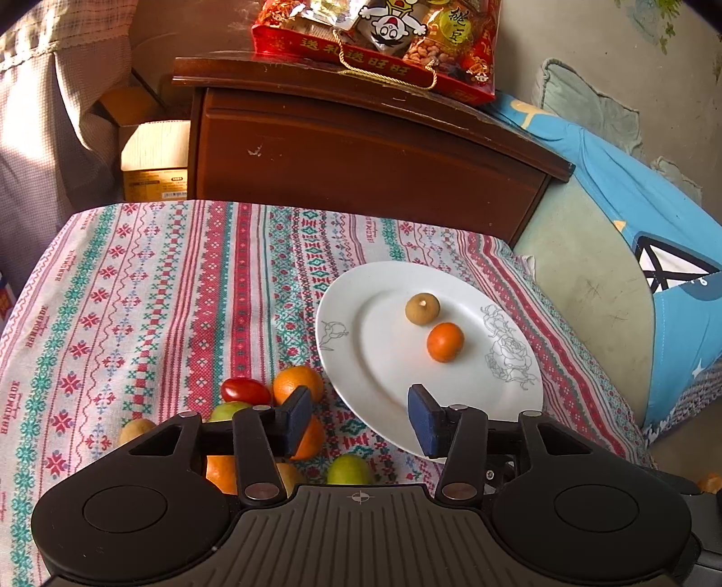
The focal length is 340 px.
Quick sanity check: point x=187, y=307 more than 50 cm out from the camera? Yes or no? No.
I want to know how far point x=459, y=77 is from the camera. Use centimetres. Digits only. 43.4
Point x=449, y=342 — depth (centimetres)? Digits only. 25.4
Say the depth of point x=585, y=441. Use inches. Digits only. 2.8
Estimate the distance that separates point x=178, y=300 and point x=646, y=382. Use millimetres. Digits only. 461
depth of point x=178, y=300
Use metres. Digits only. 0.237
